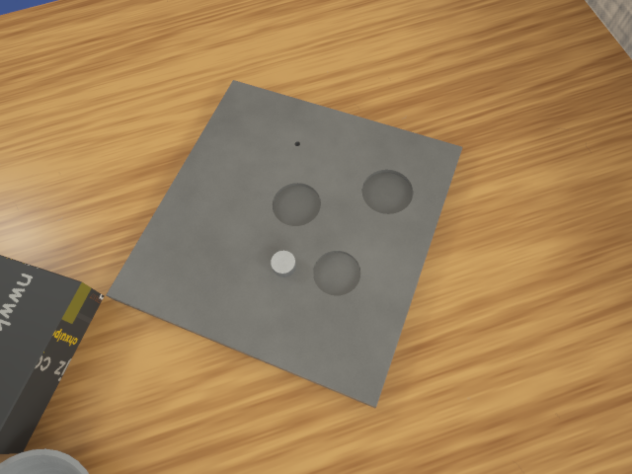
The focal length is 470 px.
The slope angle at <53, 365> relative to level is 90°.
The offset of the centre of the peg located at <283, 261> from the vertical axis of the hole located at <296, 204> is 4.8cm.
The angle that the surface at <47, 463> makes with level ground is 58°.
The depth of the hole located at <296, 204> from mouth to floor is 0.4cm.
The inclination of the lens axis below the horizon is 66°.
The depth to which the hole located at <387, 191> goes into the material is 0.4cm.
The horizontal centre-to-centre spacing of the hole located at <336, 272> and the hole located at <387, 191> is 7.2cm.
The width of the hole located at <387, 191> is 3.7cm.
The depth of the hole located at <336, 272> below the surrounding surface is 0.3cm.
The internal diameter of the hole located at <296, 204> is 3.5cm.
